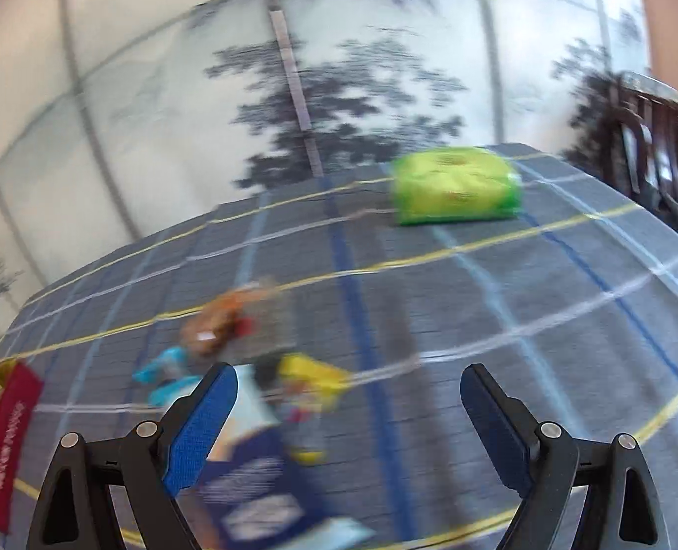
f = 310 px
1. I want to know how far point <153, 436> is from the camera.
0.063 m.
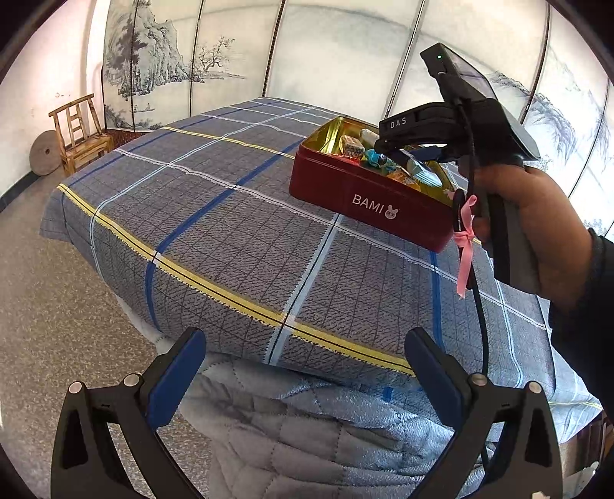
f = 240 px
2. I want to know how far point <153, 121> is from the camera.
1.047 m.
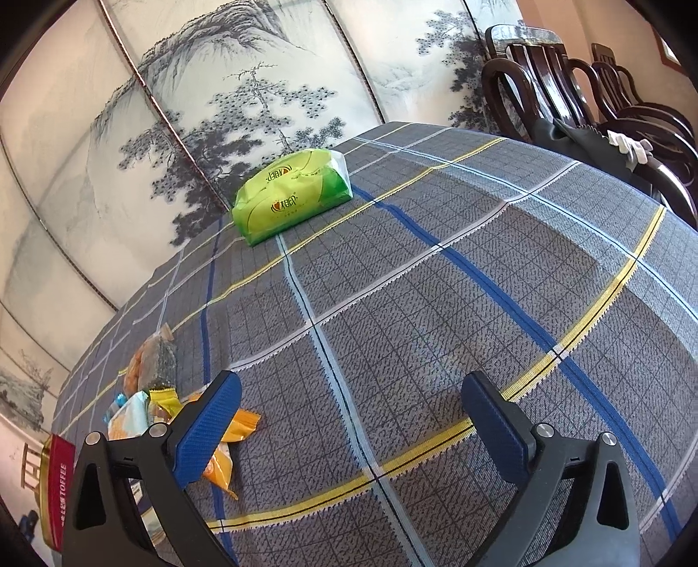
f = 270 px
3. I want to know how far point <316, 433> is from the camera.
0.127 m.
